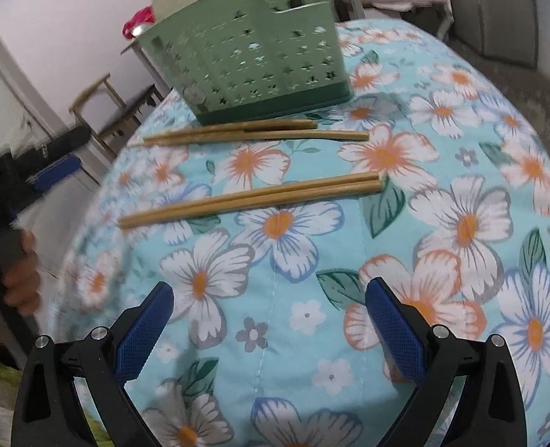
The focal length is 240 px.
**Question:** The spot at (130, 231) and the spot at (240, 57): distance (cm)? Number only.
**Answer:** 18.8

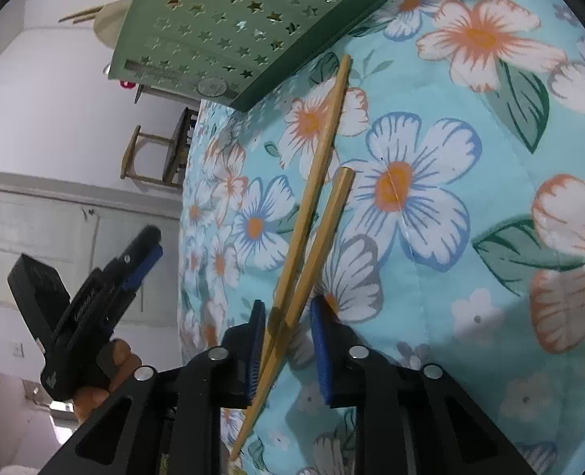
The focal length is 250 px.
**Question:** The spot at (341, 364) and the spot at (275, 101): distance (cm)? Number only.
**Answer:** 17.5

